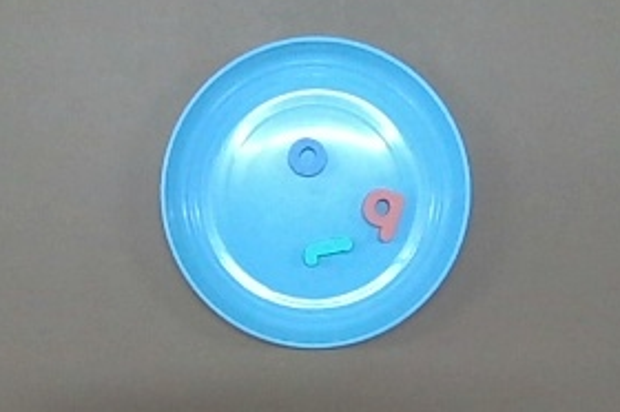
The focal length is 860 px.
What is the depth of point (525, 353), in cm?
58.5
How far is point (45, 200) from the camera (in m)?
0.575
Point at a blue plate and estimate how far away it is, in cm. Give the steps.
Location: (317, 189)
Endpoints: (162, 192), (470, 192)
Span in pixels = 470 − 162 = 308 px
True span ≈ 19.7 cm
Depth = focal length × true span / span in pixels = 860 × 19.7 / 308 = 55.0 cm
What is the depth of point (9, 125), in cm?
56.9
